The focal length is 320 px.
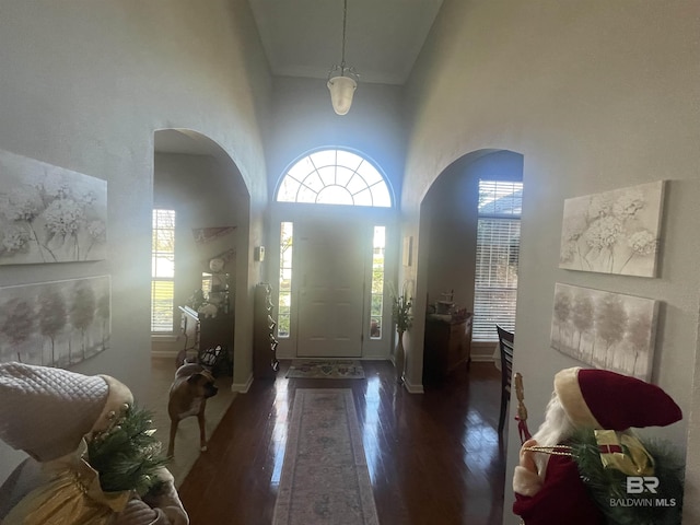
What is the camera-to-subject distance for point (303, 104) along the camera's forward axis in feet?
14.3

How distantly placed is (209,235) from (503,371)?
390cm

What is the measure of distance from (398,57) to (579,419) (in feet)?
14.2

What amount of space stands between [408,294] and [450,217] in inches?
57.3

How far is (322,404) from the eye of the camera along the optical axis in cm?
320

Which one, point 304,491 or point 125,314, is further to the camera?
point 304,491

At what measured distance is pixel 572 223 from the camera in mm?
1344

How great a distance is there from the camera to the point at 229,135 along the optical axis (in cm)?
263

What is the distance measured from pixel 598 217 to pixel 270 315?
3.54m

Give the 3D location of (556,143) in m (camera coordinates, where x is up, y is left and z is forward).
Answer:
(0.56, -0.96, 1.48)

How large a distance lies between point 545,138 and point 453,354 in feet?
9.92

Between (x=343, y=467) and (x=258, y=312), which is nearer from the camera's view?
(x=343, y=467)

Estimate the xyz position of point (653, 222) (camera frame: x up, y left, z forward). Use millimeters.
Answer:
(127, -963, 1002)

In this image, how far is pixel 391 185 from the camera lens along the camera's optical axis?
15.0 feet

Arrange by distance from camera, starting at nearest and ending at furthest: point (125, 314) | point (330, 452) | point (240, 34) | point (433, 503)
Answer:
point (125, 314)
point (433, 503)
point (330, 452)
point (240, 34)

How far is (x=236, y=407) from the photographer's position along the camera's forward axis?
309cm

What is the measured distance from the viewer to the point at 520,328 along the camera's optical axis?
1.74 m

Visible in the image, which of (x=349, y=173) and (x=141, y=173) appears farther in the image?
(x=349, y=173)

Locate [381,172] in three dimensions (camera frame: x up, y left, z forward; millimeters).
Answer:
(1314, -454, 4598)

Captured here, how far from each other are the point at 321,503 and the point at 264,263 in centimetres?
302

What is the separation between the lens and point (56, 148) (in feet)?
3.29

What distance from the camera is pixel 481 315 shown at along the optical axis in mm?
4711

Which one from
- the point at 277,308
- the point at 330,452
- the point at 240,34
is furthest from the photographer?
the point at 277,308
